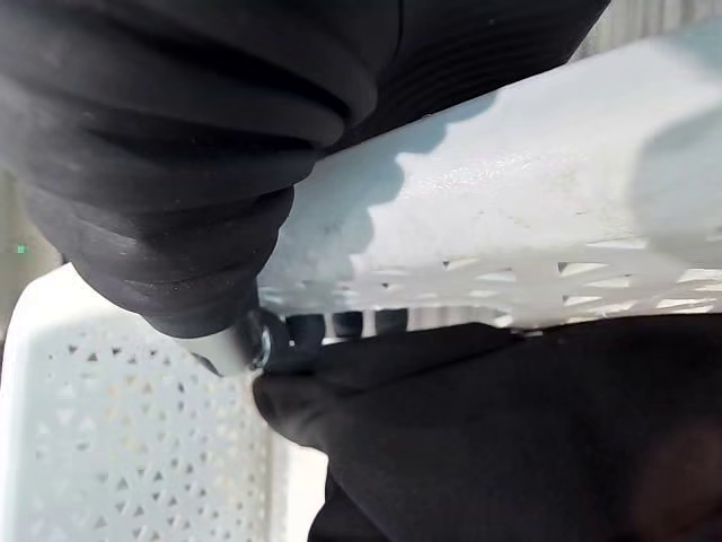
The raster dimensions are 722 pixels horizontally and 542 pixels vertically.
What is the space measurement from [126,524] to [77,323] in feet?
0.340

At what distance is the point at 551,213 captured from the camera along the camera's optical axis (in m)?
0.068

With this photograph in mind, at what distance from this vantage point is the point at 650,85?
2.04 inches

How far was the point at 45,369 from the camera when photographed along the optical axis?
0.487 ft

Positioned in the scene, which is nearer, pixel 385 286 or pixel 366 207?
pixel 366 207

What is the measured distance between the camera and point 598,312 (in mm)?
122

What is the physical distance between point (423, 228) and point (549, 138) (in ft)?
0.094

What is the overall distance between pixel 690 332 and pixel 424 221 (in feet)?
0.402

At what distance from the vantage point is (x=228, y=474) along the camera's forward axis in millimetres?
221

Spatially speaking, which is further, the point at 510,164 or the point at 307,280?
the point at 307,280

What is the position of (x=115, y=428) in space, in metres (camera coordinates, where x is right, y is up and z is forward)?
(-0.117, -0.071, 0.166)

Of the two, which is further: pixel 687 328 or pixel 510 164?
pixel 687 328

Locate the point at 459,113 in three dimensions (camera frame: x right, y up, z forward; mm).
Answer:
(21, 34, 66)

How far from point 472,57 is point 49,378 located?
202 millimetres

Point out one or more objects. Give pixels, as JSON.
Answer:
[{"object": "black garment", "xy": [508, 429]}]

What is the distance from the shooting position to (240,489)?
22.6cm

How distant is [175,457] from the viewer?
0.192 meters

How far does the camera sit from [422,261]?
0.084 meters
